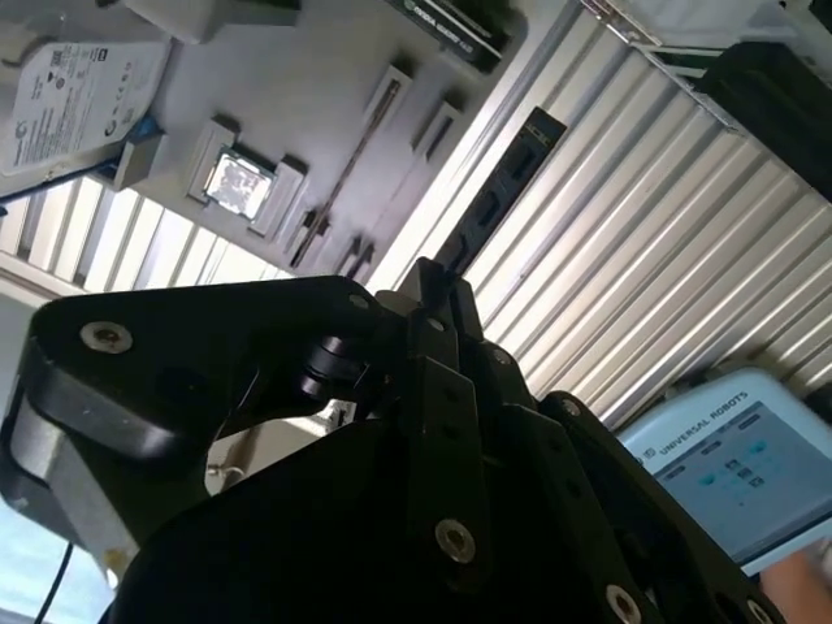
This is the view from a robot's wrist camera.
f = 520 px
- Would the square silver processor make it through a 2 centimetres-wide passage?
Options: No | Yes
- No
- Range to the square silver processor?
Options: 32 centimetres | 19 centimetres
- 32 centimetres
